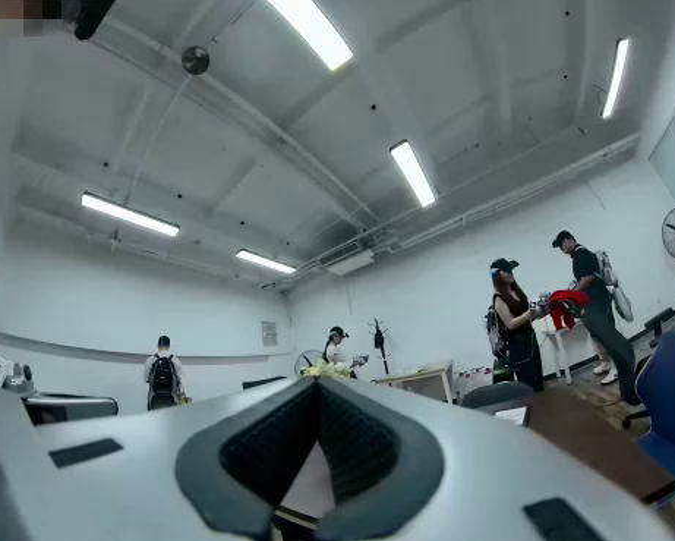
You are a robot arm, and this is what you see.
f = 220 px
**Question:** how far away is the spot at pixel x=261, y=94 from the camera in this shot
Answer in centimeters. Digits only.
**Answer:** 179.4

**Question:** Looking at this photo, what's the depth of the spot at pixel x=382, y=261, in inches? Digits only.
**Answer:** 166.5

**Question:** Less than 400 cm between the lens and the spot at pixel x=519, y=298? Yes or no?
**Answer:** yes

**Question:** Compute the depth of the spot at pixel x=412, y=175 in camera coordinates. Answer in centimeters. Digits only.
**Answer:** 224.8

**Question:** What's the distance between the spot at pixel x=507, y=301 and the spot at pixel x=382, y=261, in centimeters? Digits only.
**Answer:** 269.0

